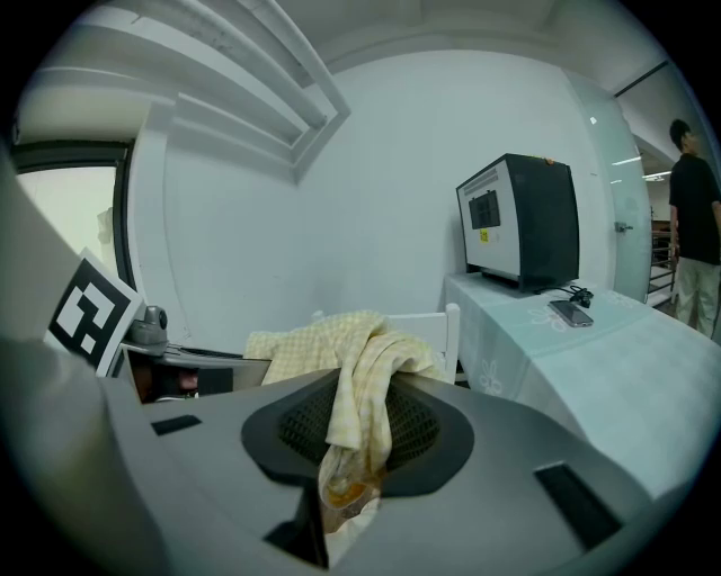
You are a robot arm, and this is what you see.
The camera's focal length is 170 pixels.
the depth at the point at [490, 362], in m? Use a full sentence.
In camera coordinates, the point at [490, 362] has a depth of 0.407 metres.
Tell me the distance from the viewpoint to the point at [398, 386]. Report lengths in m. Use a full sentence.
The camera sees the point at [398, 386] at a depth of 0.089 metres.
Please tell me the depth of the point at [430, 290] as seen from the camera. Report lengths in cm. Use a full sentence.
In this image, the depth of the point at [430, 290] is roughly 107.0 centimetres.
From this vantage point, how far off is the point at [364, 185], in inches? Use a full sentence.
The distance between the lens and the point at [364, 185] is 40.0 inches.
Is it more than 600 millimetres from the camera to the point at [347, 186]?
Yes.
